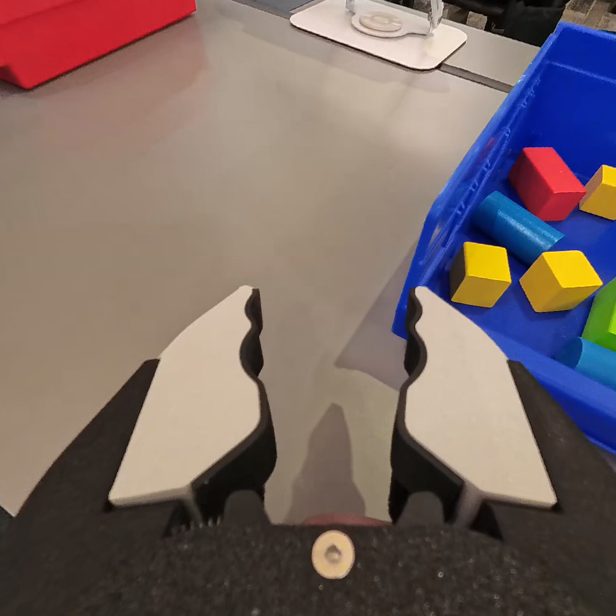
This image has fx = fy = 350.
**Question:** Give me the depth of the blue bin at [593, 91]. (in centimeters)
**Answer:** 27.8cm

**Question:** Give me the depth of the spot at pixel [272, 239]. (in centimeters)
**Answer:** 27.0cm

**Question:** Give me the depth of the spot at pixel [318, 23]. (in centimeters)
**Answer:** 49.7cm

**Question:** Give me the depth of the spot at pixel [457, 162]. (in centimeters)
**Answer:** 33.2cm

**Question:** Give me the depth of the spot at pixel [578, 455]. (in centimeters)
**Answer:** 6.2cm

